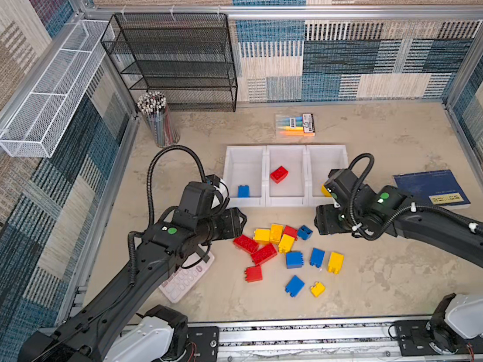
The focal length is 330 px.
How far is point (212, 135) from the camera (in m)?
1.144
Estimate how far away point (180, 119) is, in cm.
118.7
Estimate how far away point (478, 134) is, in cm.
110.8
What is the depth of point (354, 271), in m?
0.854
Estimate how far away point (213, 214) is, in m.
0.703
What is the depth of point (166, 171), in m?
1.055
